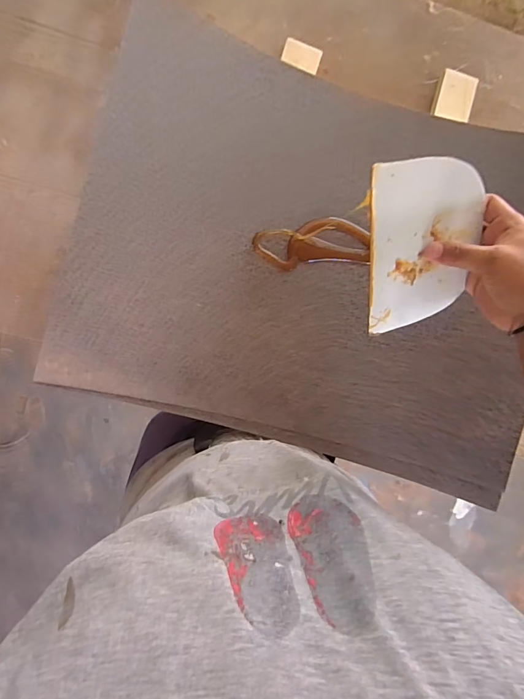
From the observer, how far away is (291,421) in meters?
0.49

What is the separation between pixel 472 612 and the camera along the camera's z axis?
0.738 feet

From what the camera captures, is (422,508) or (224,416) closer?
(224,416)

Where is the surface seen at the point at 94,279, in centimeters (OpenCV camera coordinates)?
(-16.9, -7.0, 41.5)

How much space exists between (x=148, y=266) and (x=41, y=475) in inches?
46.77

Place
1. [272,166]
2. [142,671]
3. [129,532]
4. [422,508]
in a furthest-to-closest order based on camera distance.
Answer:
1. [422,508]
2. [272,166]
3. [129,532]
4. [142,671]

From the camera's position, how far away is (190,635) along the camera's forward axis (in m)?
0.20

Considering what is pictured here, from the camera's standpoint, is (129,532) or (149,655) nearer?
(149,655)

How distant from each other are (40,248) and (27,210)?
51mm

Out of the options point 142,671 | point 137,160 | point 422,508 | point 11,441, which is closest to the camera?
point 142,671

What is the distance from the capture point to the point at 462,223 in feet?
1.23

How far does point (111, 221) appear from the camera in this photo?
0.42 meters

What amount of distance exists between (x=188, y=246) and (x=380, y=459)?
33.6 cm

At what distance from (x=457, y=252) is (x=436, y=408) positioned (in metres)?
0.21

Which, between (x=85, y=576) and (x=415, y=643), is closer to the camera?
(x=415, y=643)

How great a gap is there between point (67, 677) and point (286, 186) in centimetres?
46.5

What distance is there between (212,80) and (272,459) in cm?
40.6

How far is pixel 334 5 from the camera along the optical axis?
1.844 feet

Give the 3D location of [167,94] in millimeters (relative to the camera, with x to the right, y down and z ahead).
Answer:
(-99, -266, 429)

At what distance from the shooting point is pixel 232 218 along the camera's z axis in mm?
467

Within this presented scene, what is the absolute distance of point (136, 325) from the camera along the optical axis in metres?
0.44

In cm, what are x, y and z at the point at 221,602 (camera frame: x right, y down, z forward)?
(-2.1, 13.0, 21.0)

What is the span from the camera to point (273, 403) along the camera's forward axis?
48.8 cm
